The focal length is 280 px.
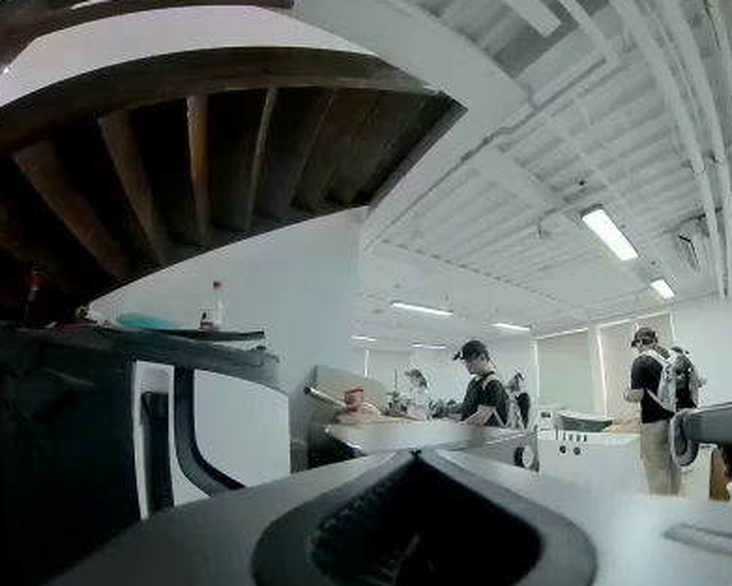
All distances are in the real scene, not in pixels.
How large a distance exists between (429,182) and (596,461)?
12.262 ft

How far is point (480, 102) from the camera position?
1.288 m

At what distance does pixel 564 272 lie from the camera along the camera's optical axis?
366.7 centimetres

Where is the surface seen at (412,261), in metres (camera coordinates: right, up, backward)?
(0.599, 0.421, -3.634)

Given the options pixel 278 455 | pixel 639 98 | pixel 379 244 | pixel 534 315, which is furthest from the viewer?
pixel 534 315

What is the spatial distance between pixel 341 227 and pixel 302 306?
767 mm

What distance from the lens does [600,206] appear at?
5.860 ft

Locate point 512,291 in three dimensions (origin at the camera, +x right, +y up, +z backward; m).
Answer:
(2.526, 0.063, -4.495)

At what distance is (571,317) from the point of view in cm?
471.4

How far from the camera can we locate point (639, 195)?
6.373 ft

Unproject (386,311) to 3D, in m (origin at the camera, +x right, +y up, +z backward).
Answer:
(0.366, -0.338, -5.107)

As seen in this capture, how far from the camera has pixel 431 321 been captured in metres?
5.359

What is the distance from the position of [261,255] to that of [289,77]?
131.2 centimetres

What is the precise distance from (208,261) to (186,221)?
38.9cm

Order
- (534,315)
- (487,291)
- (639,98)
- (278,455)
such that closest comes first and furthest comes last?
(278,455)
(639,98)
(487,291)
(534,315)

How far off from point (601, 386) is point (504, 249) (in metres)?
3.662

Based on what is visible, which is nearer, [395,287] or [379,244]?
[379,244]

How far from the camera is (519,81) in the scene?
1.147 metres

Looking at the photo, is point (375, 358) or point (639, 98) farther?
point (375, 358)

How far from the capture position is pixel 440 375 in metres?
5.477

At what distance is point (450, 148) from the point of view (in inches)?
64.95

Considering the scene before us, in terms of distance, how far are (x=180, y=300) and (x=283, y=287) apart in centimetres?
69.5

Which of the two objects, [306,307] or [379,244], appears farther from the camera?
[379,244]
